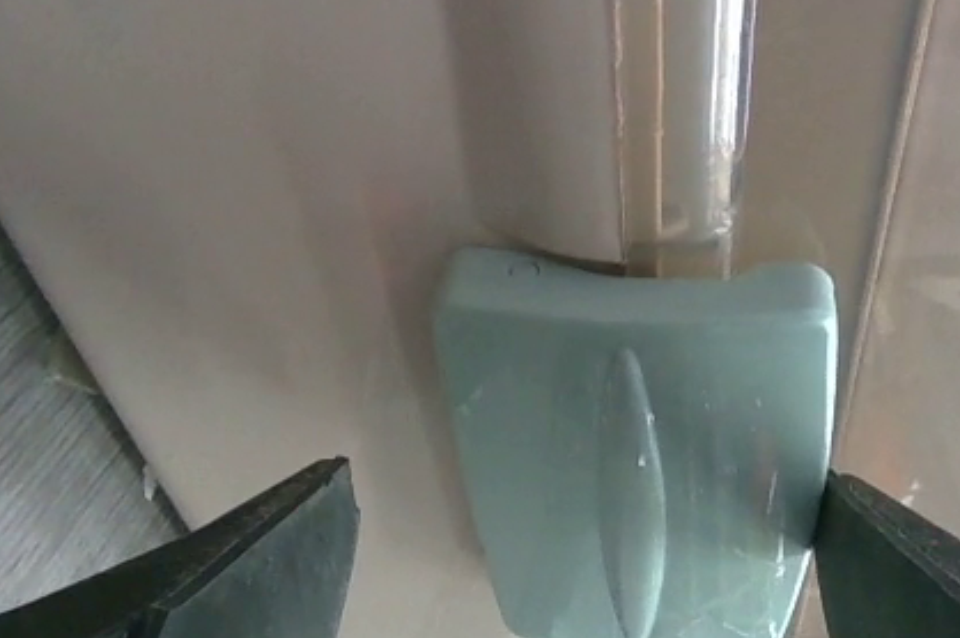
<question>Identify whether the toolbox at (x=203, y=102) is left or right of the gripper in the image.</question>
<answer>Left</answer>
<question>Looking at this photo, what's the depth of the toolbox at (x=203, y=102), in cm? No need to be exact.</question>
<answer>11cm</answer>
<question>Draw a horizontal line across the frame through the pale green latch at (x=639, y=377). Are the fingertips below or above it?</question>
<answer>Below</answer>
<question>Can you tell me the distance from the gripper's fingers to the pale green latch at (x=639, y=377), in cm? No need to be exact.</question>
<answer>4cm</answer>
